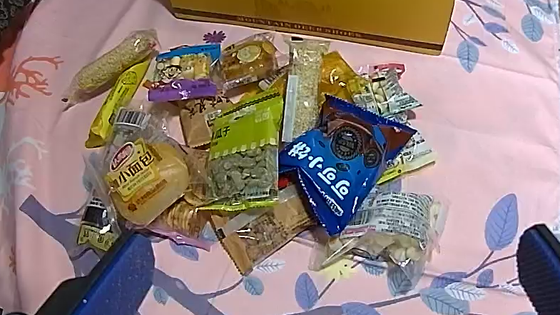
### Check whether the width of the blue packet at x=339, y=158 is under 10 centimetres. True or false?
true

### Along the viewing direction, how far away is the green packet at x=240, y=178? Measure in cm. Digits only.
34.6

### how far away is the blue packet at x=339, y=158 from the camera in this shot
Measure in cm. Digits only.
36.6

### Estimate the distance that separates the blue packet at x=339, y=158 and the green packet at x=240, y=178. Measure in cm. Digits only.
8.4

